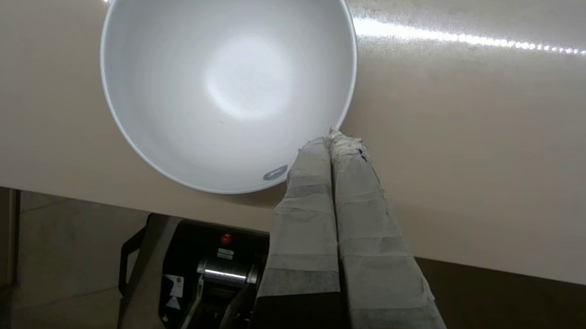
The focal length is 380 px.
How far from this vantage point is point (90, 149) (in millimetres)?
247

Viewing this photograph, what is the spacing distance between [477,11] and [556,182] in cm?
10.7

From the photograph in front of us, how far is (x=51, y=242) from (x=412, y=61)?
144.3cm

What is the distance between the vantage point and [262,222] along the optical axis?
9.32 inches

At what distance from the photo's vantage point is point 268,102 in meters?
0.215

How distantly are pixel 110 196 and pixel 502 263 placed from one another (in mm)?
252

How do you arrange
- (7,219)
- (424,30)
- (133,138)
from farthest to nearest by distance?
(7,219)
(424,30)
(133,138)

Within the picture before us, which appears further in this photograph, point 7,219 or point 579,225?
point 7,219

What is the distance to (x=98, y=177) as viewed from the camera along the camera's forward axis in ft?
0.817

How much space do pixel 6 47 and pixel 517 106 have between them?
317 millimetres

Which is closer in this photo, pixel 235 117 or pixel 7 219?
pixel 235 117

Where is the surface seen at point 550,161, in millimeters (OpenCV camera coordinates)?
(147, -2, 208)

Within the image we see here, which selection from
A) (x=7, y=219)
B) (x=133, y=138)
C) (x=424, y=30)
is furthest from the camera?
(x=7, y=219)

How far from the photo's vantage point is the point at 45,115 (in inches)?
9.72

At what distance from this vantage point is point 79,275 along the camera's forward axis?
129.2 centimetres

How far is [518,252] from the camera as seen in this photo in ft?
0.712

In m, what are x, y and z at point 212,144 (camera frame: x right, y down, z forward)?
(-0.043, -0.011, 0.201)

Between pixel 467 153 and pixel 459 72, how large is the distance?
0.152 ft

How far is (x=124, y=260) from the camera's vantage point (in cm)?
104.7

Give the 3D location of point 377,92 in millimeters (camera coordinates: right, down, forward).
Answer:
(50, -42, 217)

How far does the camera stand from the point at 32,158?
0.831 ft

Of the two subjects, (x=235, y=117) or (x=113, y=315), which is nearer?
(x=235, y=117)

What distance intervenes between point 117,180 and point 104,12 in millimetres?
106
